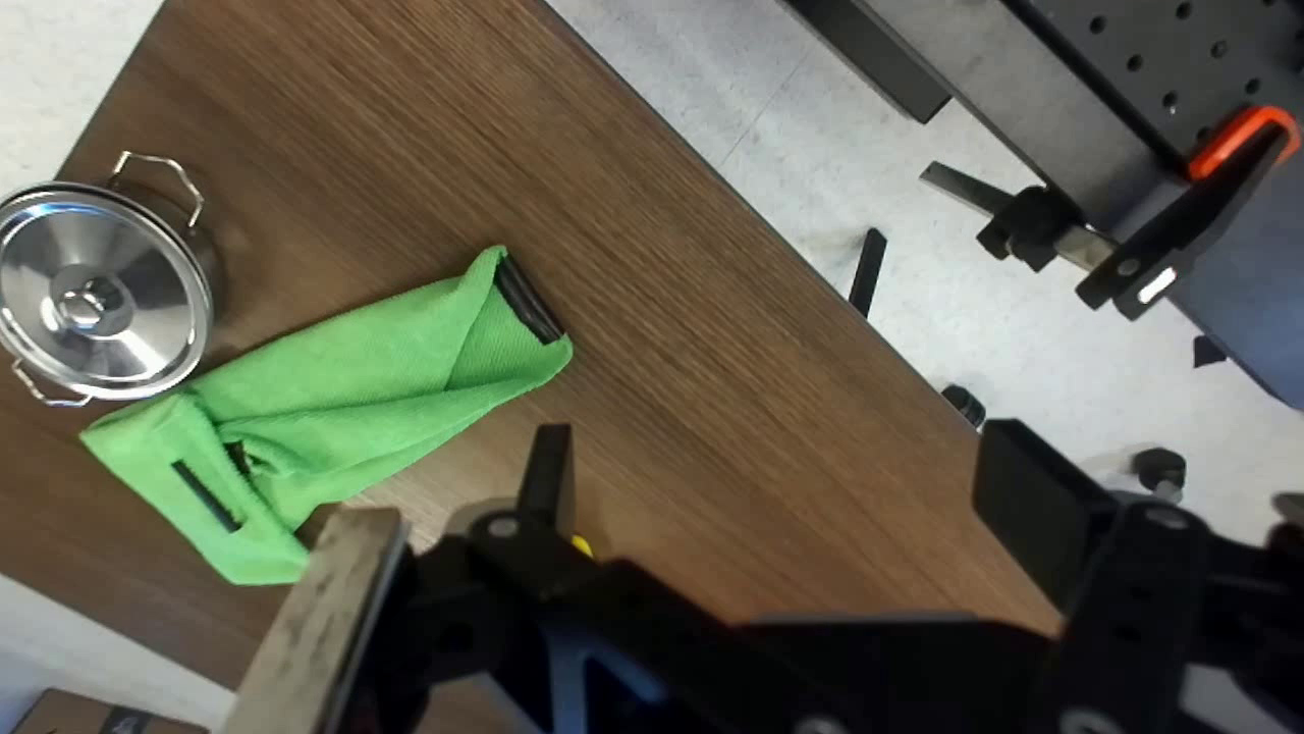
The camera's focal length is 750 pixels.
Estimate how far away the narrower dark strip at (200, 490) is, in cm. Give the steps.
Physical span: about 4.8 cm
Edges: (174, 462), (236, 530)
Apparent span = sqrt((236 - 174)^2 + (530 - 462)^2) = 92 px
Distance from the camera = focal length * physical span / apparent span = 750 * 4.8 / 92 = 39.1 cm
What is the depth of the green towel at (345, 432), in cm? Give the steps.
Physical span: about 23.8 cm
Edges: (163, 515), (565, 334)
Apparent span = sqrt((565 - 163)^2 + (515 - 334)^2) = 441 px
Distance from the camera = focal length * physical span / apparent span = 750 * 23.8 / 441 = 40.5 cm
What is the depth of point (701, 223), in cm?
36.3
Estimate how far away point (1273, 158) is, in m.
0.328
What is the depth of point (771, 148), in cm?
106.3
